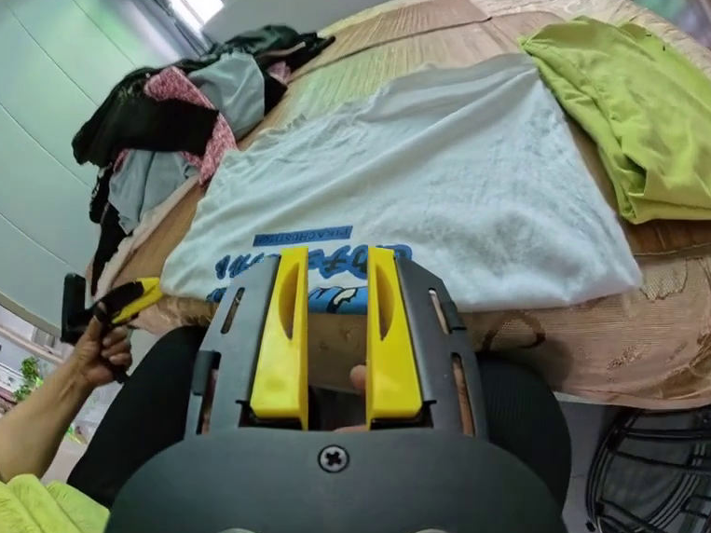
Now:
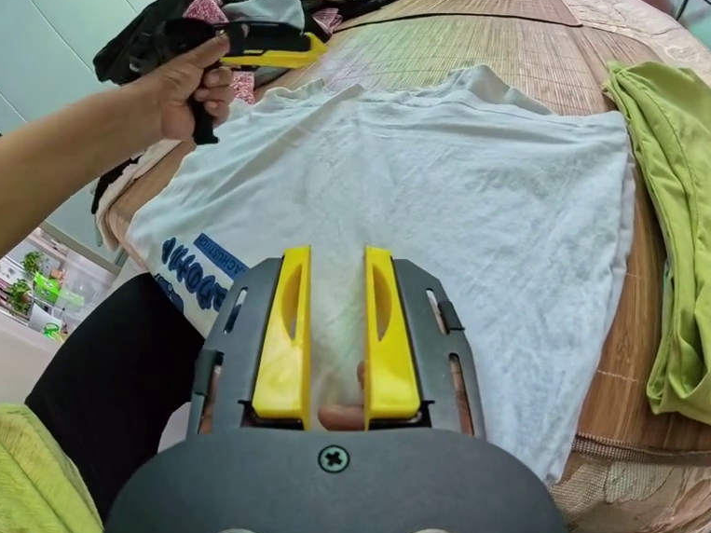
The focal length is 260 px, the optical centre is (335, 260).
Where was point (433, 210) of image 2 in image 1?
[432, 167]
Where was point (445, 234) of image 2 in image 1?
[446, 177]
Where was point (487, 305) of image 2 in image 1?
[492, 201]
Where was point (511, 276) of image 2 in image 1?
[498, 182]
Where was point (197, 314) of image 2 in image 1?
hidden
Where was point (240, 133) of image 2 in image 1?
[246, 172]
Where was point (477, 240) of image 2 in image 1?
[468, 173]
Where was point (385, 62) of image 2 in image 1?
[349, 92]
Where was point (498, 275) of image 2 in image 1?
[490, 184]
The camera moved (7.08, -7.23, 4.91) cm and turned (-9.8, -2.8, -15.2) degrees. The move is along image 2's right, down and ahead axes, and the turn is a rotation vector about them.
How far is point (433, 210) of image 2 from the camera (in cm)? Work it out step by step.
Same point in image 1: (432, 167)
Lens distortion: too large to triangulate
Estimated depth: about 18.8 cm
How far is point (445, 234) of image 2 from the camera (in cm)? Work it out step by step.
Same point in image 1: (446, 177)
Lens distortion: too large to triangulate
Estimated depth: about 17.5 cm
